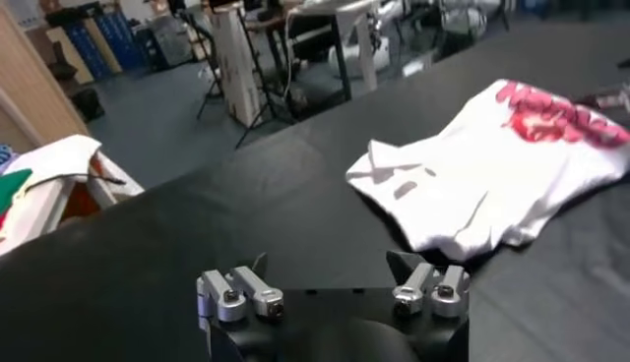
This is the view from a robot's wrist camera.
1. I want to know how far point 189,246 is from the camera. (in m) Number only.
0.429
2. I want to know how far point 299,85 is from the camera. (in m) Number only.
3.268
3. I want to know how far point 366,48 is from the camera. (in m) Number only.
1.773
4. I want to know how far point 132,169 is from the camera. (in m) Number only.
2.668
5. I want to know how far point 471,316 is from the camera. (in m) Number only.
0.269
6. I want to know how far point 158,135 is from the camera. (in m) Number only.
3.181
